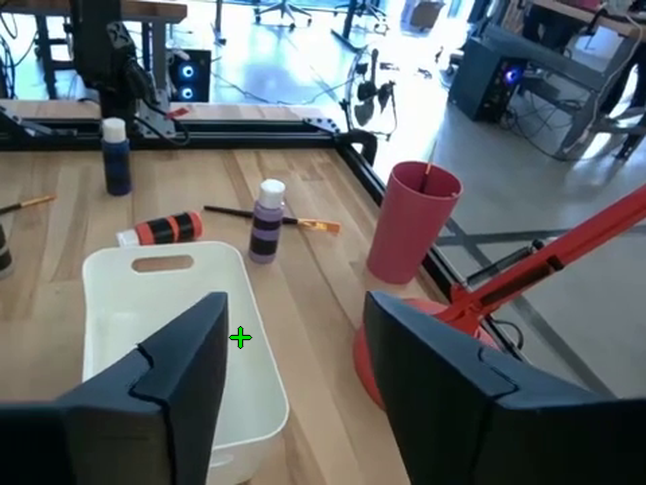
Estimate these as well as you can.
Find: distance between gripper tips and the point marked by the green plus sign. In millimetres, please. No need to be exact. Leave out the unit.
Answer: 294
